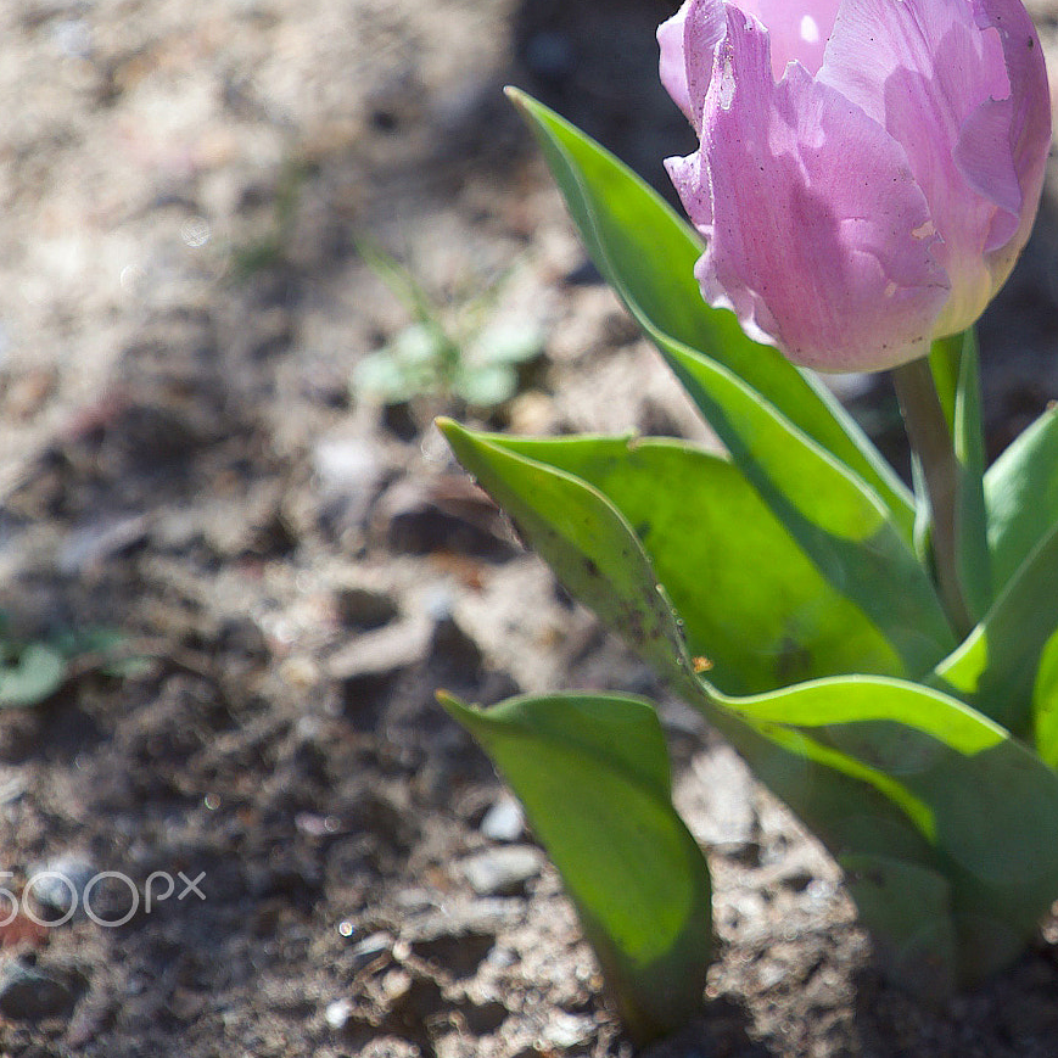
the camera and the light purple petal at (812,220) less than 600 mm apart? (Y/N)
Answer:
Y
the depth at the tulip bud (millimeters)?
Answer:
roughly 274 mm
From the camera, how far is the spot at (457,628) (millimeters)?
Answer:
roughly 434 mm
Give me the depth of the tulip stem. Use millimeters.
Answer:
roughly 323 mm
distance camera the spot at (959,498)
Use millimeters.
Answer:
roughly 326 mm
